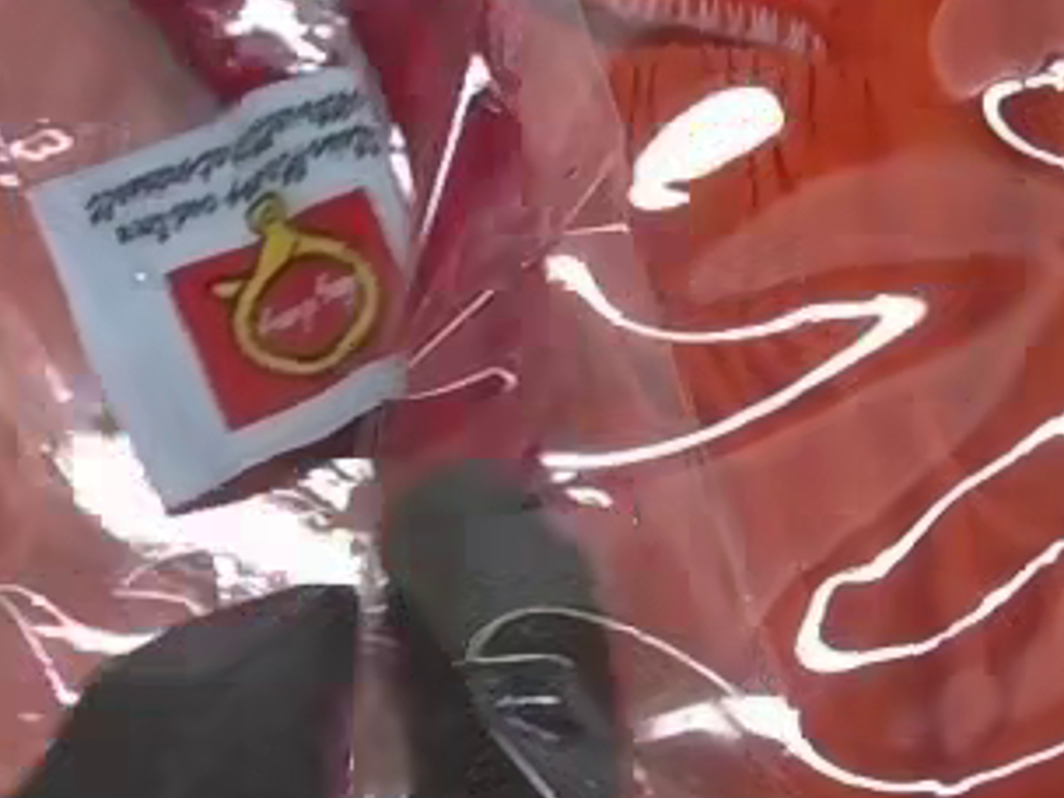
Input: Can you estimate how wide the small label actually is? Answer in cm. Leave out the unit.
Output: 3
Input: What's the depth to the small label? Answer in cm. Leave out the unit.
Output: 12
